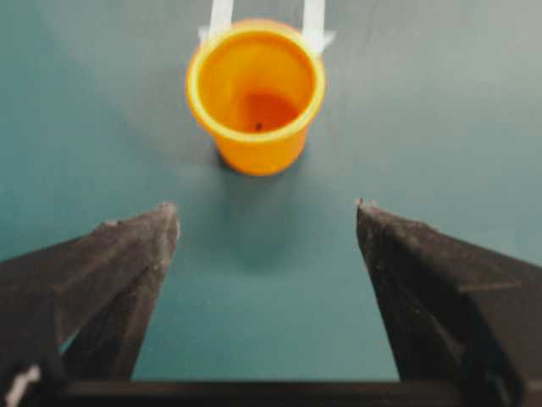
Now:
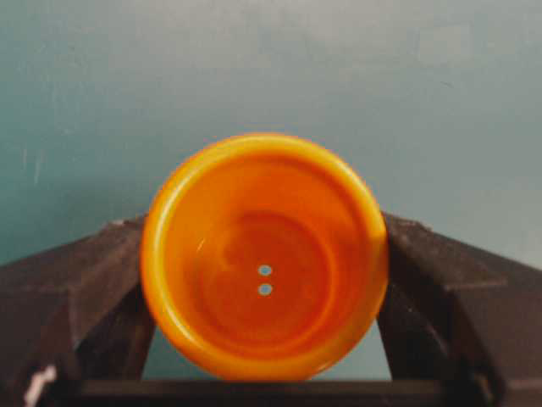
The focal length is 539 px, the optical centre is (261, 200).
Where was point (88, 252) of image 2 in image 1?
on the gripper
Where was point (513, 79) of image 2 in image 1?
out of view
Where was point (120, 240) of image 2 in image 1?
on the gripper
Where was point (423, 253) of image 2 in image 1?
on the gripper
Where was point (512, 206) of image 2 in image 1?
out of view
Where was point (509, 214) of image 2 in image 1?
out of view
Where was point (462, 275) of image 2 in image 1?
on the gripper
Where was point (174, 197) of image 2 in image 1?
moved
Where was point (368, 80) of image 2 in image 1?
hidden
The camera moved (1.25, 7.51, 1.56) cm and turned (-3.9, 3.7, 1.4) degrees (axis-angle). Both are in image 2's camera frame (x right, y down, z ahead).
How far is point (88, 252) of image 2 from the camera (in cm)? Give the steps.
In image 1: it moves with the camera, so can't triangulate
Depth: about 10.2 cm
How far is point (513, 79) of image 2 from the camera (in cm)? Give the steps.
In image 1: out of view, so can't triangulate
Depth: about 23.9 cm
